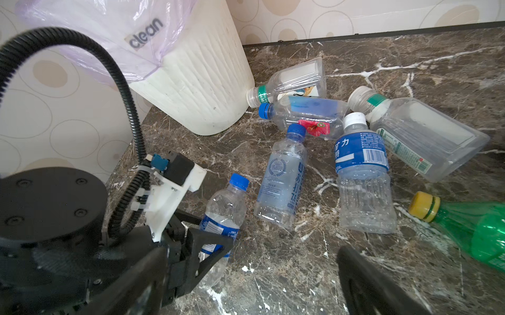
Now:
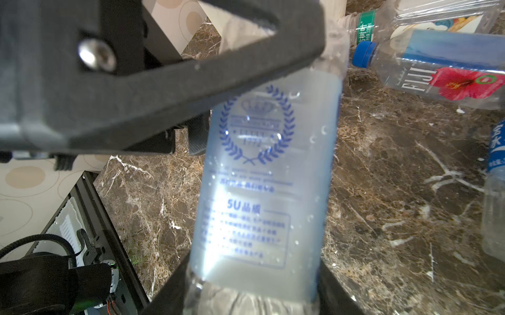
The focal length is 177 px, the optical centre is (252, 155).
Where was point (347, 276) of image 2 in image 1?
[278, 273]
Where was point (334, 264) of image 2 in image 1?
[269, 268]
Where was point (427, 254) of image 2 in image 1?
[322, 240]
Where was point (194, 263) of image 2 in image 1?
moved
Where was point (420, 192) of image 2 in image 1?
[312, 198]
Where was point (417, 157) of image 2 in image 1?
[308, 174]
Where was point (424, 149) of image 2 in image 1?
[311, 167]
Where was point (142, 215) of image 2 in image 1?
hidden
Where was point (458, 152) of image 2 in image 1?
[328, 165]
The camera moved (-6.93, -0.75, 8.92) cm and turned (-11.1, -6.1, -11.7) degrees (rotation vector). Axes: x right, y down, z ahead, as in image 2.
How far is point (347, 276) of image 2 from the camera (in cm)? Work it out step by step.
Match in image 1: (278, 273)
Lens distortion: small, but non-square pixels can throw off triangulation
Depth by eye ≈ 20.3 cm
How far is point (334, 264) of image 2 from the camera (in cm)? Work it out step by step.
Match in image 1: (269, 268)
Lens distortion: small, but non-square pixels can throw off triangulation
Depth by eye ≈ 21.1 cm
